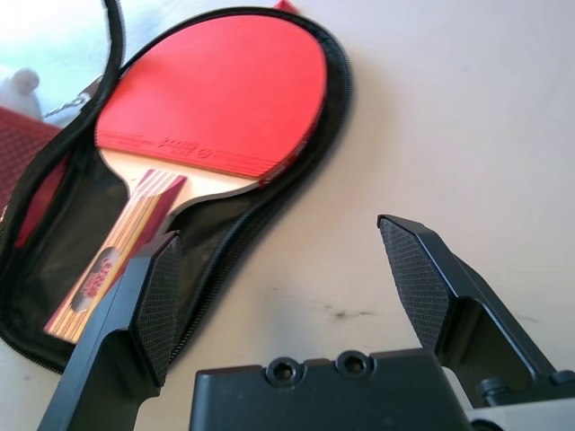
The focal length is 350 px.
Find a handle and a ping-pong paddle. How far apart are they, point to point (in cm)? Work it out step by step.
Handle: pixel (154, 195), depth ≈ 19.4 cm
Ping-pong paddle: pixel (216, 108), depth ≈ 22.2 cm
Gap in the image plane ≈ 6.4 cm
Depth gap = 22.2 - 19.4 = 2.8 cm
Straight-line distance = sqrt(gap in the image plane^2 + depth gap^2) = sqrt(6.4^2 + 2.8^2) = 7.0 cm
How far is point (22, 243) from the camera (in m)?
0.212
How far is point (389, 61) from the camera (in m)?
0.233
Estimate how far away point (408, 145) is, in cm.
20.3
